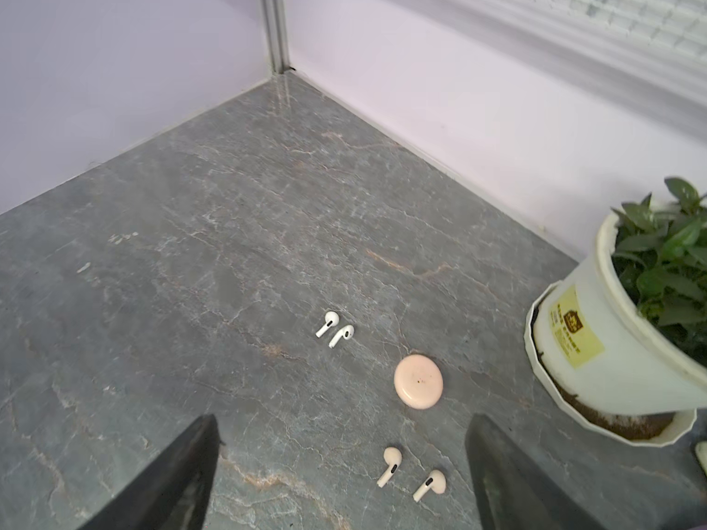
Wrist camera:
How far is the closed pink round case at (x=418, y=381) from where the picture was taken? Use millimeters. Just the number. 321
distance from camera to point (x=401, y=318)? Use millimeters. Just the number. 377
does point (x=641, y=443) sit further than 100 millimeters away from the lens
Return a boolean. true
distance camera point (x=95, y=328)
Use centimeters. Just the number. 34.9
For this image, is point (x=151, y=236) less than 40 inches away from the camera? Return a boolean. true
